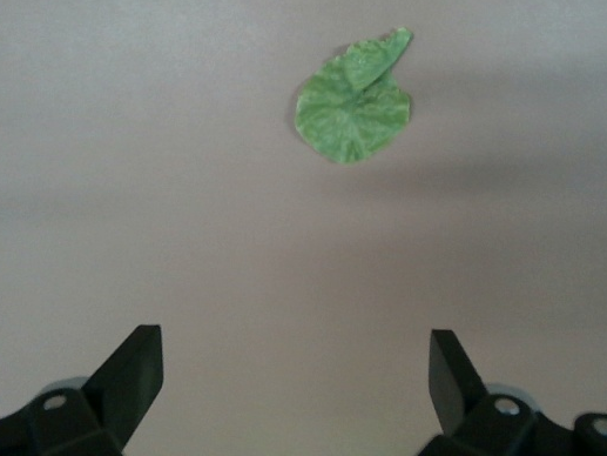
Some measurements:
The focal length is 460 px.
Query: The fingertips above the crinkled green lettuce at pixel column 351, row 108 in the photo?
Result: no
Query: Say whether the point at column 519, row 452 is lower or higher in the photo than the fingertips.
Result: lower
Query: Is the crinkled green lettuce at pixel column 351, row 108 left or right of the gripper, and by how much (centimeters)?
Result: 3.6 right
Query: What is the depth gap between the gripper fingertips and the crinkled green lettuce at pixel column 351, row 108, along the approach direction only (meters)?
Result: 0.308
